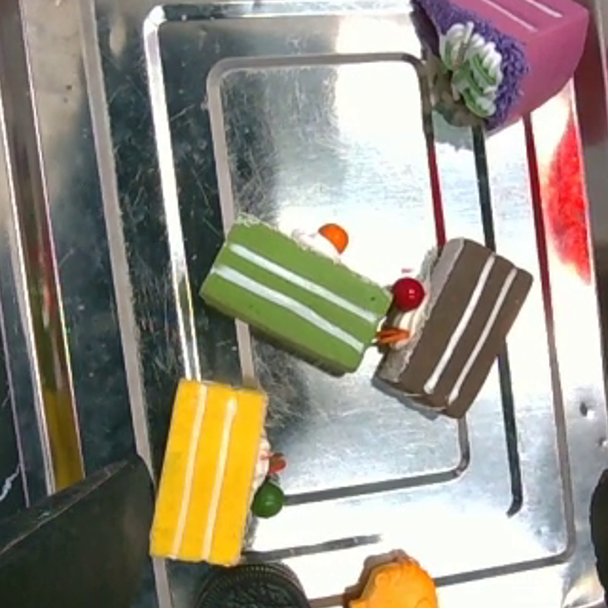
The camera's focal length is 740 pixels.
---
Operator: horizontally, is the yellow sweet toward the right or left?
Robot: left
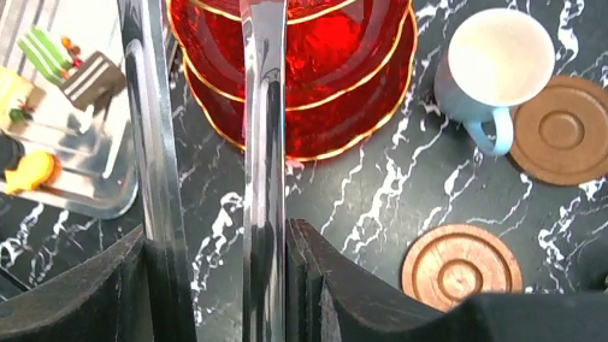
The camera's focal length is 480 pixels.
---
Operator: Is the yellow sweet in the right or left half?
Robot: left
